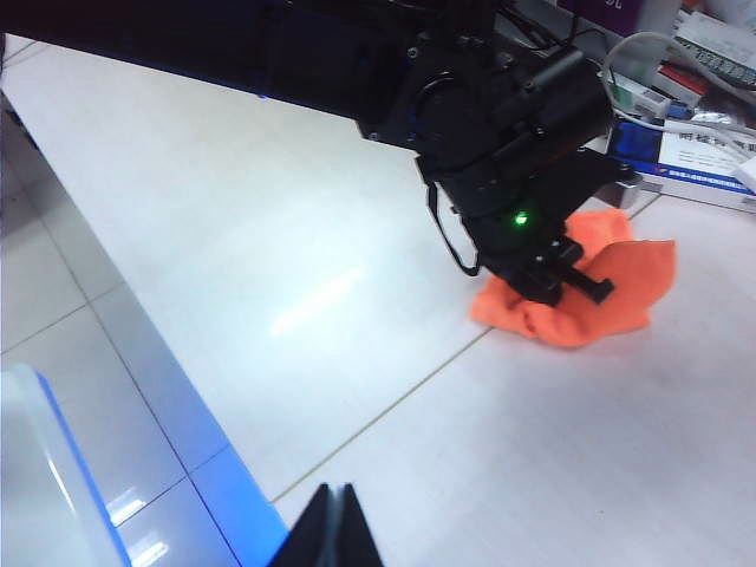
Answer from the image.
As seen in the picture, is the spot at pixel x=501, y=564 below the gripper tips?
Yes.
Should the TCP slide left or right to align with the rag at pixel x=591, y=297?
I'm going with right.
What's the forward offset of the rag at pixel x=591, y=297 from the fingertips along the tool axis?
27.4 centimeters in the pointing direction.
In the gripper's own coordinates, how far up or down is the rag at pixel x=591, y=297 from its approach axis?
Move 13.6 centimeters down.
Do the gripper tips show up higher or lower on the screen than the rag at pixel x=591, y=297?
The gripper tips are lower in the image.
